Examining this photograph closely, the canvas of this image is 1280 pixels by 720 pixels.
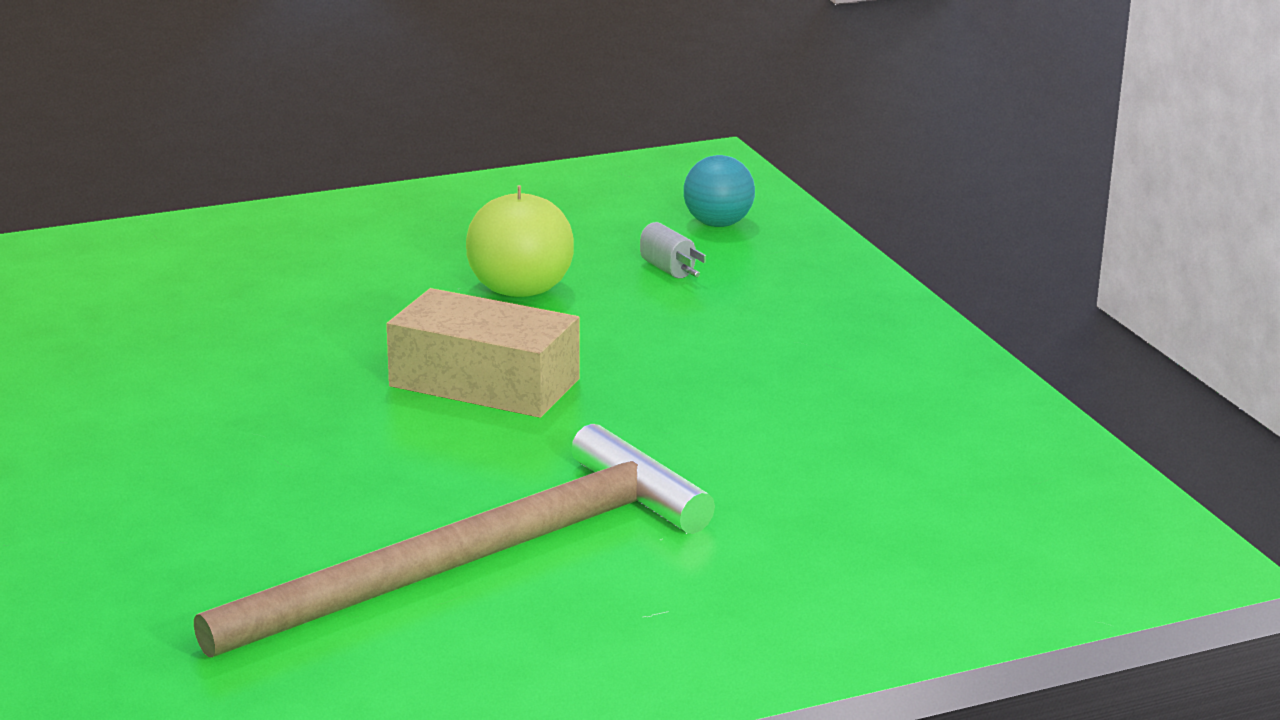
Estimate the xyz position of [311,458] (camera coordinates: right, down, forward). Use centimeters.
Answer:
(-20.9, 6.3, 141.7)

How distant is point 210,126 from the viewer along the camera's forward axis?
3.896m

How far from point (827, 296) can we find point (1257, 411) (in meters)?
1.449

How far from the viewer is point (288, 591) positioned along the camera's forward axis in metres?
1.228

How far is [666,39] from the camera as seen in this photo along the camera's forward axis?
4.370 m

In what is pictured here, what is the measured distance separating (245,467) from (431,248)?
0.364 meters

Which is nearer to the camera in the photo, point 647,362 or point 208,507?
point 208,507

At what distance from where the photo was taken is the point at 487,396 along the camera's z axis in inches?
58.26

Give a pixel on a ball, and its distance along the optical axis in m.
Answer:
(719, 191), 1.733 m

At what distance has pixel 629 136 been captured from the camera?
387.7cm

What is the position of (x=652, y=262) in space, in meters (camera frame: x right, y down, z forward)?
(0.009, -0.074, 1.688)

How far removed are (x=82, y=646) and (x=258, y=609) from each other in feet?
0.328

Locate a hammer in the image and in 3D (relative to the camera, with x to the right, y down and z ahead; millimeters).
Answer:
[464, 542], at (-101, 105, 1287)

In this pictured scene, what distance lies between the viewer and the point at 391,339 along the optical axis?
4.895 ft

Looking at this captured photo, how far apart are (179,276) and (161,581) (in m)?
0.437

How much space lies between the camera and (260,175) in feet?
12.105

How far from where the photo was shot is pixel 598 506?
1.341 meters

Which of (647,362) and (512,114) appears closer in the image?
(647,362)

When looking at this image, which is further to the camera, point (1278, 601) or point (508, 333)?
point (508, 333)
